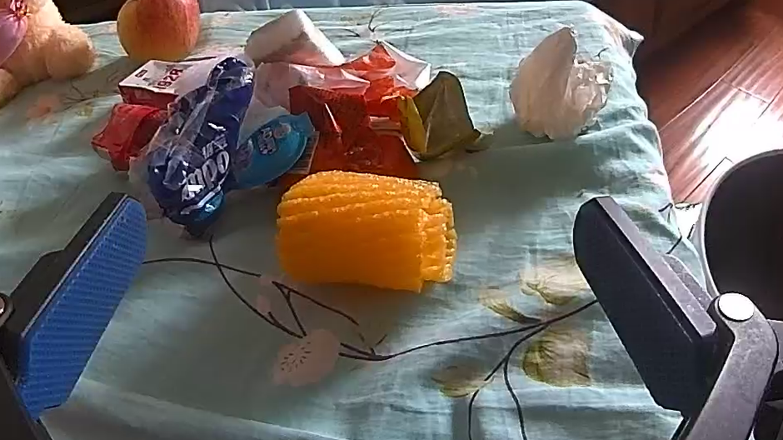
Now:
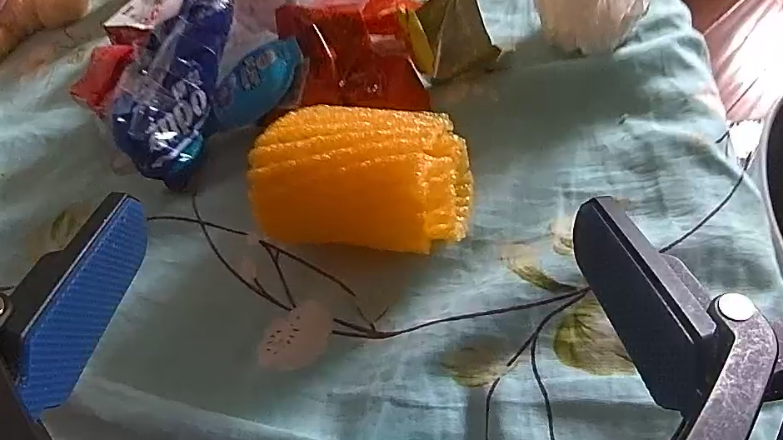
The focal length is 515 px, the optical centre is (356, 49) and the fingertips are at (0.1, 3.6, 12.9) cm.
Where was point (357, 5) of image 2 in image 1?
[360, 89]
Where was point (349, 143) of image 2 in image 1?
[362, 200]
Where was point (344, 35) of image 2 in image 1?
[349, 114]
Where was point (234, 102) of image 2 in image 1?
[252, 165]
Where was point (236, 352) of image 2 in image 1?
[253, 371]
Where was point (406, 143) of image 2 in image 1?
[408, 202]
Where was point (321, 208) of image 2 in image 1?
[337, 251]
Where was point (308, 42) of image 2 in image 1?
[319, 118]
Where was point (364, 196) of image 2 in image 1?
[373, 242]
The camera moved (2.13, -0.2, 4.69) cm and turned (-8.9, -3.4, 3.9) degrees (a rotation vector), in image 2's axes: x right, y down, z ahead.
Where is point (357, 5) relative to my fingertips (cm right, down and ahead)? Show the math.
Same point in image 1: (360, 89)
Lens distortion: small
With the camera's turn undone = (360, 89) rotated by (8.9, 3.4, -3.9) degrees = (391, 7)
Shift in x = 391 - 357 = 34 px
Pixels from centre = 391 - 356 = 35 px
Depth = (focal length × move right - pixels from centre × move ahead) / shift = (515 × 2.13 - 35 × 4.69) / 34 = (1096.95 - 164.15) / 34 = 932.8 / 34 = 27.4 cm
Right of the camera = (x - centre x) × depth / focal length = (357 - 356) × 27.4 / 515 = 0.1 cm
Down from the camera = (y - centre y) × depth / focal length = (5 - 49) × 27.4 / 515 = -2.3 cm
From the fingertips = (right, down, depth) - fingertips = (0.1, -2.3, 27.4) - (0.1, 3.6, 12.9) = (0.0, -5.9, 14.5) cm
Between the fingers? no
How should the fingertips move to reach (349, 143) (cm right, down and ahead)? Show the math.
Same point in image 1: (362, 200)
Lens distortion: small
With the camera's turn undone = (362, 200) rotated by (8.9, 3.4, -3.9) degrees = (399, 115)
Shift in x = 399 - 349 = 50 px
Pixels from centre = 399 - 356 = 43 px
Depth = (focal length × move right - pixels from centre × move ahead) / shift = (515 × 2.13 - 43 × 4.69) / 50 = (1096.95 - 201.67) / 50 = 895.28 / 50 = 17.9 cm
Right of the camera = (x - centre x) × depth / focal length = (349 - 356) × 17.9 / 515 = -0.2 cm
Down from the camera = (y - centre y) × depth / focal length = (143 - 49) × 17.9 / 515 = 3.3 cm
From the fingertips = (right, down, depth) - fingertips = (-0.2, 3.3, 17.9) - (0.1, 3.6, 12.9) = (-0.3, -0.3, 5.0) cm
Between the fingers? no
